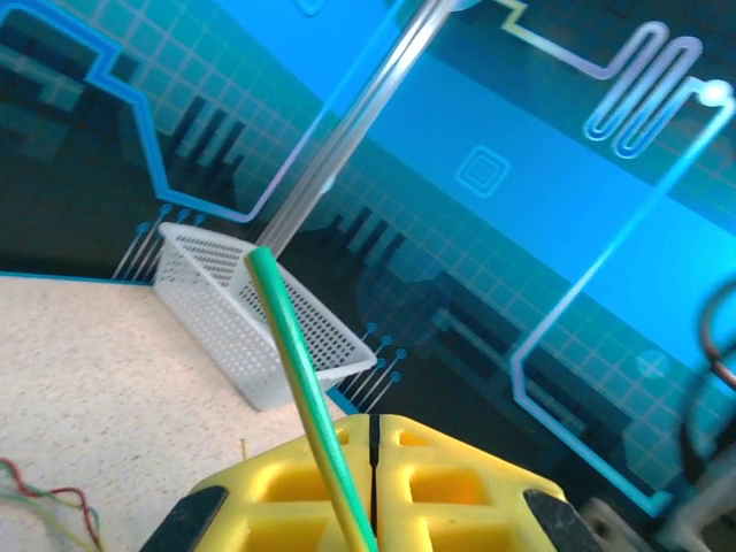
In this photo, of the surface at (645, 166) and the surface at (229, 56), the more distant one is the surface at (645, 166).
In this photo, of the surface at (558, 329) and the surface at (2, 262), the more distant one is the surface at (558, 329).
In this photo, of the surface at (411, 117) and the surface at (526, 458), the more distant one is the surface at (411, 117).
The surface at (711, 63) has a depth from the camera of 66 centimetres.
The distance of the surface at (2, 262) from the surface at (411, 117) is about 66 centimetres.
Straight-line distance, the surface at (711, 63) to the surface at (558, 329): 46 centimetres.
